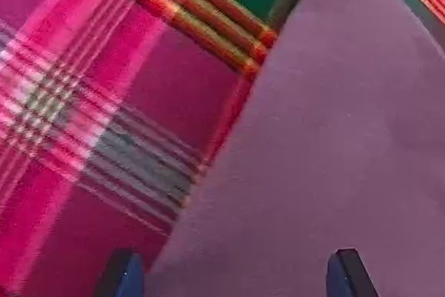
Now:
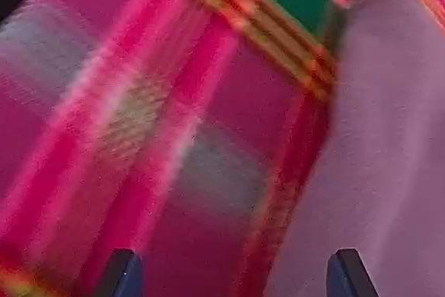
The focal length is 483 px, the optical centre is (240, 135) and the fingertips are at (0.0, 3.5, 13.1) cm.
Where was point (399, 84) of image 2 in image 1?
[341, 60]
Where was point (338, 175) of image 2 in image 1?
[277, 159]
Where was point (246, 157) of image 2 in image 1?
[167, 141]
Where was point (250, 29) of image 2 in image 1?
[183, 14]
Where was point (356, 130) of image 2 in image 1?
[294, 111]
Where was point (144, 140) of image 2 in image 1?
[52, 128]
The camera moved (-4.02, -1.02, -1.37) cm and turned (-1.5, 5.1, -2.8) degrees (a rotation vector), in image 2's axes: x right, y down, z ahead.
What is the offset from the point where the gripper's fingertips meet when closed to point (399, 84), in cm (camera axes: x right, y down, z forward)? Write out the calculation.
In image 1: (341, 60)
Lens distortion: small
With the camera's turn undone = (341, 60) rotated by (1.5, -5.1, 2.8) degrees = (301, 52)
Disparity in x = 301 - 399 = -98 px
Pixels from centre = 301 - 240 = 61 px
Depth = (focal length · move right - pixels from centre · move ahead) / disparity = (483 · (-4.02) - 61 · (-1.37)) / (-98) = (-1941.66 - (-83.57)) / (-98) = -1858.09 / (-98) = 19.0 cm
Right of the camera ≈ 6.5 cm
Down from the camera ≈ -2.1 cm
Offset = (right, down, depth) - fingertips = (6.5, -2.1, 19.0) - (0.0, 3.5, 13.1) = (6.5, -5.6, 5.9) cm
Between the fingers? no
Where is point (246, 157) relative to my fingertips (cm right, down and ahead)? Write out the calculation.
In image 1: (167, 141)
Lens distortion: small
With the camera's turn undone = (167, 141) rotated by (1.5, -5.1, 2.8) degrees = (122, 124)
Disparity in x = 122 - 246 = -124 px
Pixels from centre = 122 - 240 = -118 px
Depth = (focal length · move right - pixels from centre · move ahead) / disparity = (483 · (-4.02) - (-118) · (-1.37)) / (-124) = (-1941.66 - 161.66) / (-124) = -2103.32 / (-124) = 17.0 cm
Right of the camera = (x - centre x) · depth / focal length = (246 - 240) · 17.0 / 483 = 0.2 cm
Down from the camera = (y - centre y) · depth / focal length = (157 - 135) · 17.0 / 483 = 0.8 cm
Offset = (right, down, depth) - fingertips = (0.2, 0.8, 17.0) - (0.0, 3.5, 13.1) = (0.2, -2.7, 3.9) cm
Between the fingers? no
